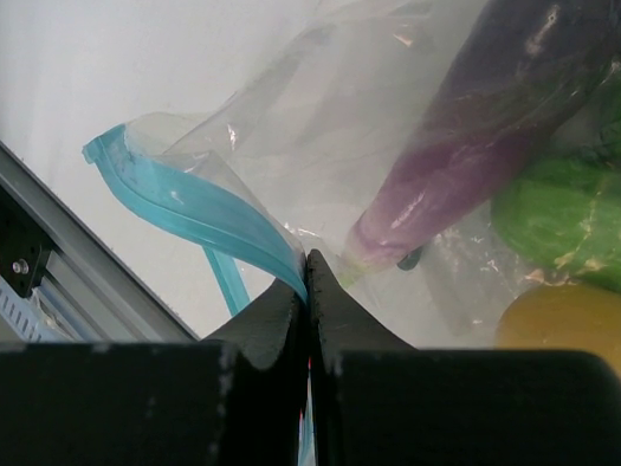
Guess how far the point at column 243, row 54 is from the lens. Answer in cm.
26.5 cm

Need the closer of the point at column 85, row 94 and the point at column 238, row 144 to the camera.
the point at column 238, row 144

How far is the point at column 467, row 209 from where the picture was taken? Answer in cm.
23.5 cm

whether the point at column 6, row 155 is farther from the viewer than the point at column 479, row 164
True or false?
true

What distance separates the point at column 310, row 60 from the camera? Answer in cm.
27.0 cm

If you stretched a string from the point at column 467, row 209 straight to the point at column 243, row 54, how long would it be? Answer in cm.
15.3 cm

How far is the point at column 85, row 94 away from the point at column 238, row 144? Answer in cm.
13.9 cm

